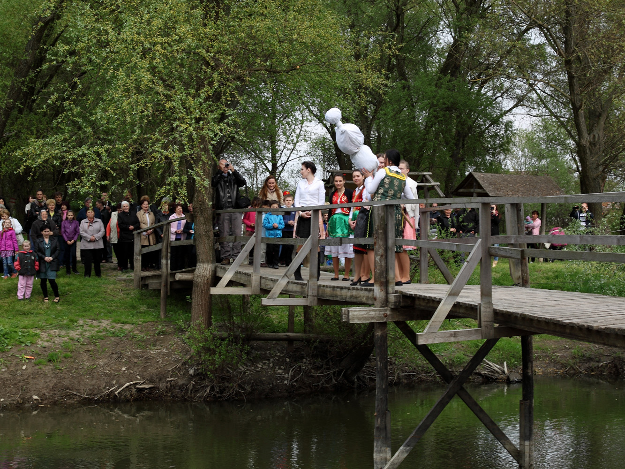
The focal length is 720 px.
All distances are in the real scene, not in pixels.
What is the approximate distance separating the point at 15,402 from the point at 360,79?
8.95 meters

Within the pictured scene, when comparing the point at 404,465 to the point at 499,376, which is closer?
the point at 404,465

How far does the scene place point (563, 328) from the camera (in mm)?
5673

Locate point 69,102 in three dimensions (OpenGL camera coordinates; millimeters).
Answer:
(-4231, 2307, -12505)

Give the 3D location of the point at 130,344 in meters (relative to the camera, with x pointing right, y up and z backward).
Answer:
(-3.54, -2.15, -13.96)

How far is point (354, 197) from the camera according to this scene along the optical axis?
29.0 feet

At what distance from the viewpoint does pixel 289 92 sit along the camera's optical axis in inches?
554

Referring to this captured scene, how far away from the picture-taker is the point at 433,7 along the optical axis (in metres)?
27.5

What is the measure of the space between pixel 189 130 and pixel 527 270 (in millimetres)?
6134

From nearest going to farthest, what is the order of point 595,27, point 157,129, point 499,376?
1. point 157,129
2. point 499,376
3. point 595,27

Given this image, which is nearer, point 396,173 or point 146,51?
point 396,173

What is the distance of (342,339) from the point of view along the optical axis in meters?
13.8

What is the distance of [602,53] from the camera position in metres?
20.4

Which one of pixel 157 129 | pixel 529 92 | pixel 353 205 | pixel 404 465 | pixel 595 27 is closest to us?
pixel 353 205

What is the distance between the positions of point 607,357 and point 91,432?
11.2 metres

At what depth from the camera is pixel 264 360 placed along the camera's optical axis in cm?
1426

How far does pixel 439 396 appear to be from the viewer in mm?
13974

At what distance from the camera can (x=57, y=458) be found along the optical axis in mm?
9995

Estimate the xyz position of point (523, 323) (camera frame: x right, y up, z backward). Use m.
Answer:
(1.79, -0.75, -6.11)

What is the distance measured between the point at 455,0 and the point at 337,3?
5.15 metres

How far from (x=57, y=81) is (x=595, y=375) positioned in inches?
656

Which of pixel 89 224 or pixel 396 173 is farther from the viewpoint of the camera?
pixel 89 224

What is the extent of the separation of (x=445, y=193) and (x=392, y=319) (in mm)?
20391
